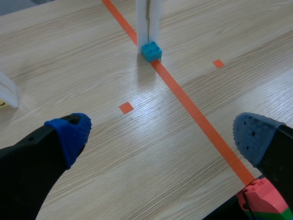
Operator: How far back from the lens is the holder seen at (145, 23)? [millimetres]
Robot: around 317mm
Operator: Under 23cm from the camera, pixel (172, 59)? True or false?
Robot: false
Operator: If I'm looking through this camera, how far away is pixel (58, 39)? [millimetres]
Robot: around 396mm
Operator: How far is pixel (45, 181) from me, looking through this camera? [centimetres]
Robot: around 7.8cm
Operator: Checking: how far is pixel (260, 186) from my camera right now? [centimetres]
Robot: around 23.7cm
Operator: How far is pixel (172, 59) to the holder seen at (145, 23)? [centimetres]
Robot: around 8.9cm
